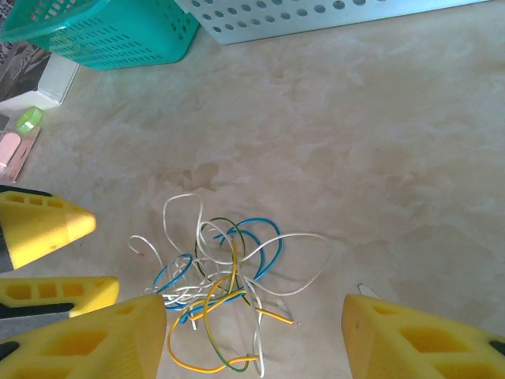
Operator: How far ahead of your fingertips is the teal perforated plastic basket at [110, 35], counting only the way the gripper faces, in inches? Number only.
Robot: 10.9
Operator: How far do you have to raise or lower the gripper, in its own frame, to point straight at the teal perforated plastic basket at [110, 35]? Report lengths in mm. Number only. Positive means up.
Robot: 80
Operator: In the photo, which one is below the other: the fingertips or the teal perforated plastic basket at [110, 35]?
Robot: the fingertips
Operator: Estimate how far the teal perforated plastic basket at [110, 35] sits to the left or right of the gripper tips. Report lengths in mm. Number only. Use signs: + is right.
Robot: -141
